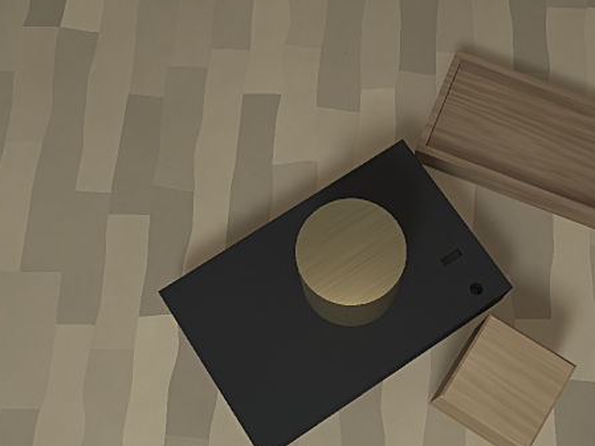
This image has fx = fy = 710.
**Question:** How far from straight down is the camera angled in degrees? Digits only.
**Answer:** 19

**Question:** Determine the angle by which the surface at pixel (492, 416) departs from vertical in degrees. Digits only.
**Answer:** 89

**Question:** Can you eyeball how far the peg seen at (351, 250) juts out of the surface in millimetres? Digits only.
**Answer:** 51

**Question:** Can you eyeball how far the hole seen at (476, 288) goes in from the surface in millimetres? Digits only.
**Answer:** 14

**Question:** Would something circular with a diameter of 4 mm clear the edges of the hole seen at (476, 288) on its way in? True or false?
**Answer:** True.

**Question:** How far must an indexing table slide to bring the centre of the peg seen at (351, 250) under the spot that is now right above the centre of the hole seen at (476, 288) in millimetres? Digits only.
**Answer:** 67

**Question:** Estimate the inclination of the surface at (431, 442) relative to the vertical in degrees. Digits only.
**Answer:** 90

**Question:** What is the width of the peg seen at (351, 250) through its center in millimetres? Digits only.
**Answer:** 51

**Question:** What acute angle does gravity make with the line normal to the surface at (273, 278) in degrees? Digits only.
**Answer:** 0

